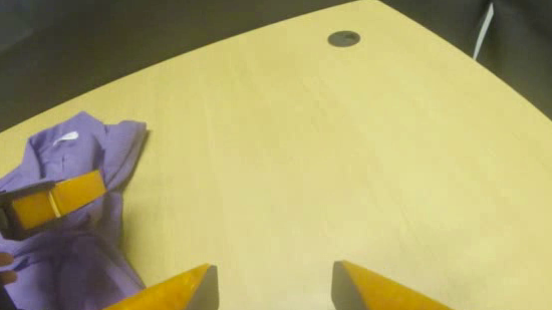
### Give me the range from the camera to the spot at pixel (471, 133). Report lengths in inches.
Approx. 11.9 inches

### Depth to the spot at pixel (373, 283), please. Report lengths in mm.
Approx. 126 millimetres

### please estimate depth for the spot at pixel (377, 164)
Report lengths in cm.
Approx. 31.5 centimetres

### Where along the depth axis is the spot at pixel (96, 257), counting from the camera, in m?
Approx. 0.289 metres

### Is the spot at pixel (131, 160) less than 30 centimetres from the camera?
No

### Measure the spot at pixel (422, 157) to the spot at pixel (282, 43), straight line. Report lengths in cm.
Approx. 34.8 centimetres

